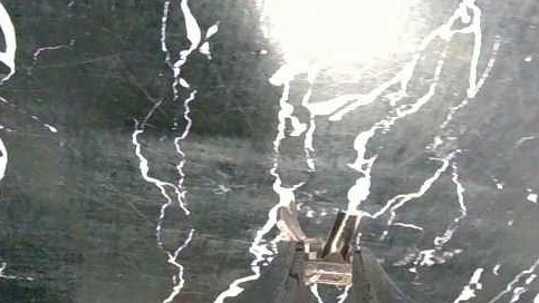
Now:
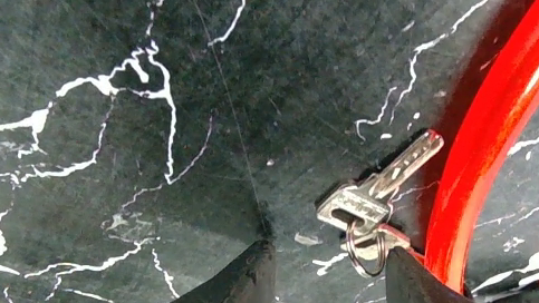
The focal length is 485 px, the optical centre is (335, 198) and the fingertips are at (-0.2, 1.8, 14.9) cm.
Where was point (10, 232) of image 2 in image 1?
[374, 174]
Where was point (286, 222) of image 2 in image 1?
[537, 108]
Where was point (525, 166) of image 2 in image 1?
out of view
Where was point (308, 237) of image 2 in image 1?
out of view
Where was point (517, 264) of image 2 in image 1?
out of view
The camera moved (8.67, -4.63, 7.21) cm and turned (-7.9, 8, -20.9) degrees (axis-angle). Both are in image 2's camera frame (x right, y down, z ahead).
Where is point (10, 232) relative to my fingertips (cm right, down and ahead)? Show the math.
Match in image 1: (374, 174)
Lens distortion: small
Corrected for the turn = (374, 174) rotated by (7.9, -8, 20.9) degrees = (326, 111)
Disparity in x = 326 - 10 = 316 px
Pixels from centre = 326 - 335 = -9 px
Depth = (focal length * move right - pixels from centre * move ahead) / disparity = (485 * 8.67 - (-9) * 7.21) / 316 = (4204.95 - (-64.89)) / 316 = 4269.84 / 316 = 13.5 cm
Right of the camera: about -9.2 cm
Down from the camera: about 1.0 cm
From the fingertips = (right, down, depth) - fingertips = (-9.2, 1.0, 13.5) - (-0.2, 1.8, 14.9) = (-9.0, -0.8, -1.4) cm
If I closed now, would that point be between the fingertips? no
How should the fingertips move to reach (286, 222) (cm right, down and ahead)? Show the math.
Match in image 1: (537, 108)
Lens distortion: small
Corrected for the turn = (537, 108) rotated by (7.9, -8, 20.9) degrees = (496, 110)
Disparity in x = 496 - 286 = 210 px
Pixels from centre = 496 - 335 = 161 px
Depth = (focal length * move right - pixels from centre * move ahead) / disparity = (485 * 8.67 - 161 * 7.21) / 210 = (4204.95 - 1160.81) / 210 = 3044.14 / 210 = 14.5 cm
Right of the camera = (x - centre x) * depth / focal length = (286 - 335) * 14.5 / 485 = -1.5 cm
Down from the camera = (y - centre y) * depth / focal length = (222 - 198) * 14.5 / 485 = 0.7 cm
From the fingertips = (right, down, depth) - fingertips = (-1.5, 0.7, 14.5) - (-0.2, 1.8, 14.9) = (-1.3, -1.1, -0.4) cm
If I closed now, would that point be between the fingertips? maybe
